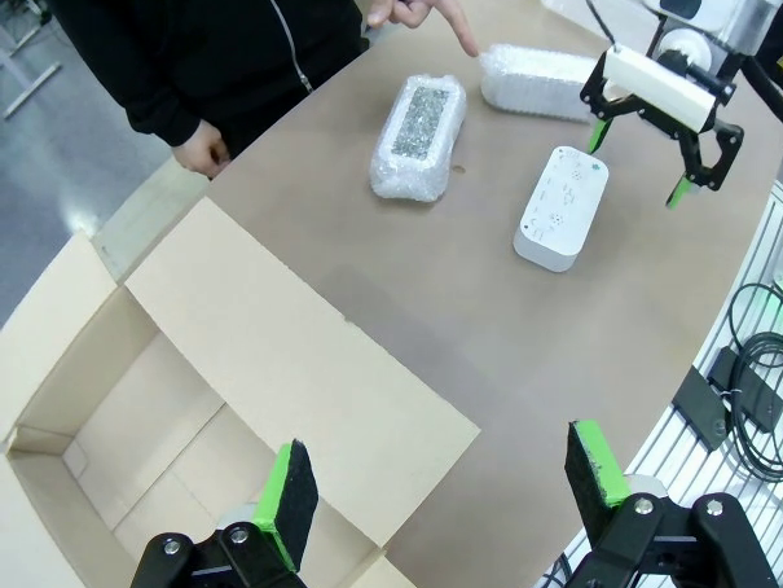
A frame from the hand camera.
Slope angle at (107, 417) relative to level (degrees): 1 deg
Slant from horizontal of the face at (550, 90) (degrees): 89 deg
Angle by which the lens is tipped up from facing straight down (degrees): 20 deg
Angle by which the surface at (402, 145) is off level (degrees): 2 deg
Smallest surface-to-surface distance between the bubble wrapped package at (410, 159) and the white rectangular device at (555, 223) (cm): 9.2 cm
